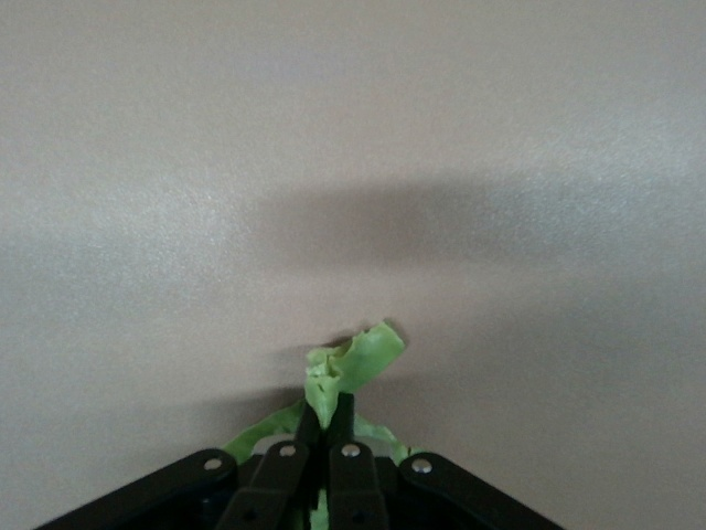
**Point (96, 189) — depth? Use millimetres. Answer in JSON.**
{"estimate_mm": 147}

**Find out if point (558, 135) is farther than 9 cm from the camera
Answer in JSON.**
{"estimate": true}

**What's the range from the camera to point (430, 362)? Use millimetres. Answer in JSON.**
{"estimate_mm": 158}

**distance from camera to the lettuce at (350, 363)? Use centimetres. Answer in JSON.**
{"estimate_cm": 15.4}

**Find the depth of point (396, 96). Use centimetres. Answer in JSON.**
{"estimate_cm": 14.9}

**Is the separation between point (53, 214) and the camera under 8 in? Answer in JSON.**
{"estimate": true}

